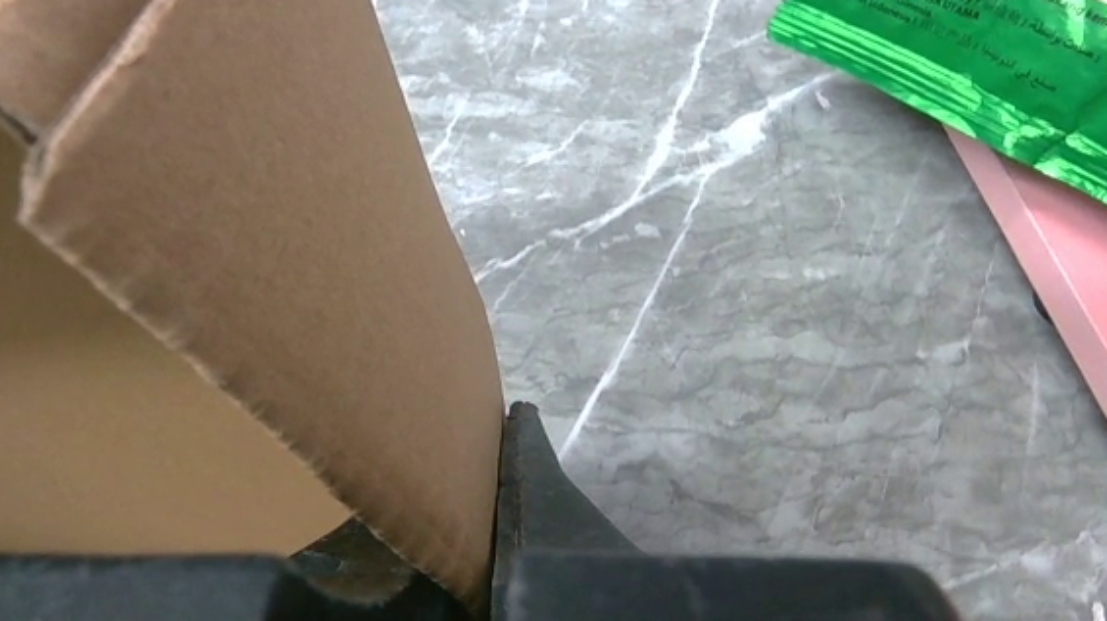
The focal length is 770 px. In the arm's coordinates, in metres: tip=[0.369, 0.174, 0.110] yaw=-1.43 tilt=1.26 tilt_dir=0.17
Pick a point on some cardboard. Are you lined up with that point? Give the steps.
Cardboard: at (145, 36)
Where the gripper would land if lowered vertically: (496, 422)
Error right in the image ≈ -0.006 m
Error up in the image ≈ -0.002 m
Image right, in the arm's axes = (cos(yaw), sin(yaw)) = (cos(-1.43), sin(-1.43)) = (0.140, -0.990)
Image up, in the arm's axes = (-sin(yaw), cos(yaw)) = (0.990, 0.140)
Move = error right × image right + error up × image up = -0.006 × (0.140, -0.990) + (-0.002) × (0.990, 0.140) = (-0.003, 0.006) m
Goal = tip + move = (0.369, 0.174) + (-0.003, 0.006) = (0.366, 0.180) m
Distance to move = √((-0.003)² + 0.006²) = 0.007 m
Lined up (within 0.02 m)? 0.007 < 0.02, so yes
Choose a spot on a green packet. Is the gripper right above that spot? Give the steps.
Green packet: at (986, 16)
Where the gripper would land if lowered vertically: (496, 422)
Error right in the image ≈ 0.128 m
Error up in the image ≈ 0.117 m
Image right, in the arm's axes = (cos(yaw), sin(yaw)) = (cos(-1.43), sin(-1.43)) = (0.140, -0.990)
Image up, in the arm's axes = (-sin(yaw), cos(yaw)) = (0.990, 0.140)
Move = error right × image right + error up × image up = 0.128 × (0.140, -0.990) + 0.117 × (0.990, 0.140) = (0.134, -0.110) m
Goal = tip + move = (0.369, 0.174) + (0.134, -0.110) = (0.503, 0.064) m
Distance to move = √(0.134² + (-0.110)²) = 0.173 m
Lined up (within 0.02 m)? 0.173 ≥ 0.02, so no
